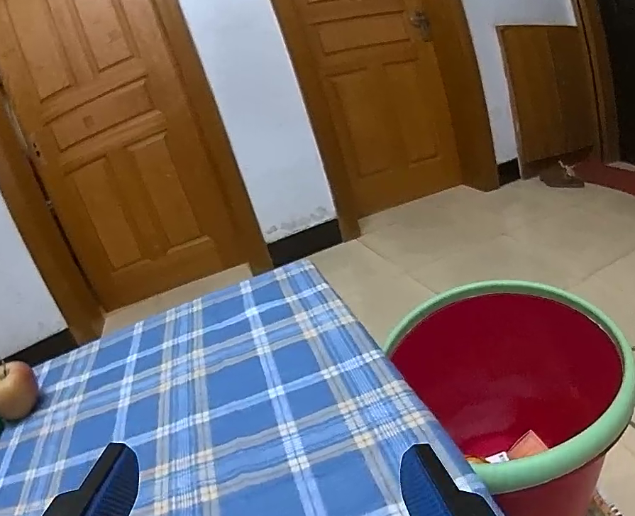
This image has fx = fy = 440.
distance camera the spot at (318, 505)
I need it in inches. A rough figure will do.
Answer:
Roughly 9 inches
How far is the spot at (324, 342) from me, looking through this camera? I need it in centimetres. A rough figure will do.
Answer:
Roughly 40 centimetres
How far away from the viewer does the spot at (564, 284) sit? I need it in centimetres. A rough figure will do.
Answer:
Roughly 134 centimetres
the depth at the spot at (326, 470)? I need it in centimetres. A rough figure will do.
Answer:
Roughly 26 centimetres
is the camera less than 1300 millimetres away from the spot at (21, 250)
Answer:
No
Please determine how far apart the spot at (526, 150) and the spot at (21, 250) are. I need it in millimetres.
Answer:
Roughly 2629 millimetres
